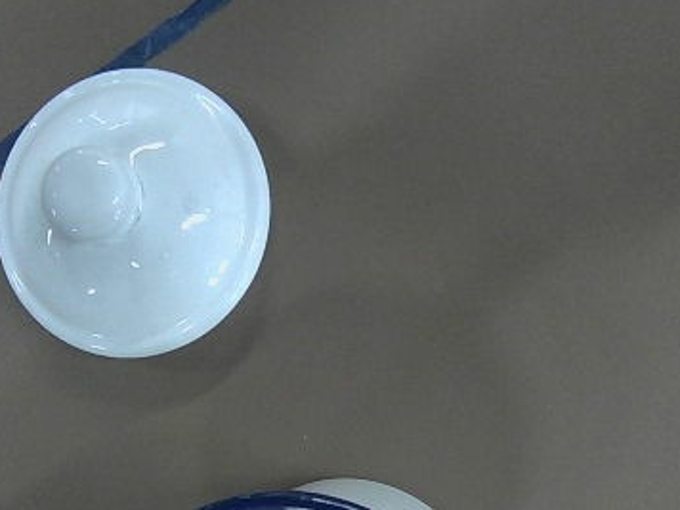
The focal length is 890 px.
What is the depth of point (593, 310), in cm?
30.1
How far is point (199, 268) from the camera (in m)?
0.32
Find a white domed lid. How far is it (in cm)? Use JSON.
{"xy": [134, 186], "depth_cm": 29.9}
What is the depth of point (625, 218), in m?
0.30
